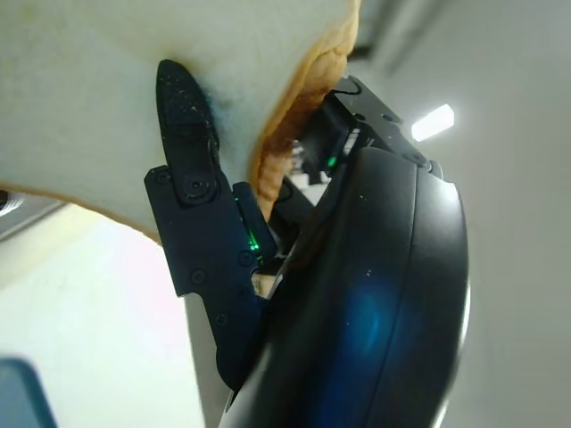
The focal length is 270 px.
point 40,367 distance from lens (meters) = 0.25
Euclidean distance point 553,135 to point 393,40 (meters) = 2.30
distance from camera to point 393,40 (meters) = 3.73
excess range of point 391,57 relative to point 66,240 (meters) = 3.57
nearest to cam (point 486,155|point 553,135) = point 553,135
distance from camera to point 508,309 (meters) = 3.13
measured distance point 66,240 to point 508,309 (meters) = 4.28
